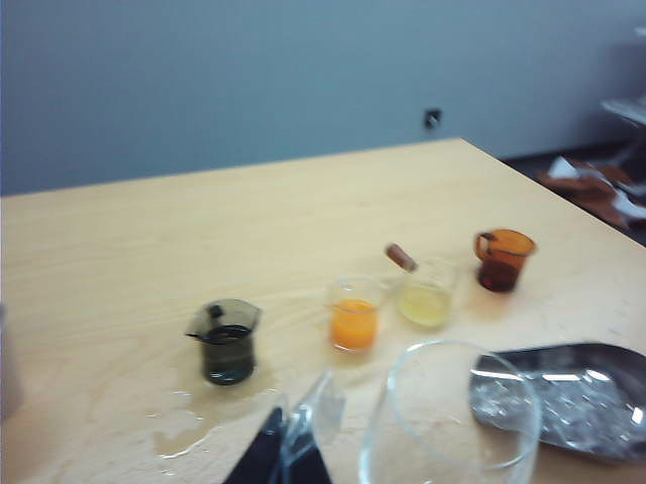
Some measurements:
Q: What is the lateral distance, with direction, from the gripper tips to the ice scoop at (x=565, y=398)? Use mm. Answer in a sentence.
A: The TCP must translate sideways to align with the ice scoop at (x=565, y=398), by 212 mm right.
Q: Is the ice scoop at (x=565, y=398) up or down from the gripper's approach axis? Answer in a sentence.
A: To aim directly at the ice scoop at (x=565, y=398), the end effector must shift, in its own frame, down.
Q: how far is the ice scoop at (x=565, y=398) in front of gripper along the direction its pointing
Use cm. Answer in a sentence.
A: For the fingertips to be even with the ice scoop at (x=565, y=398), the arm must advance 22.4 cm.
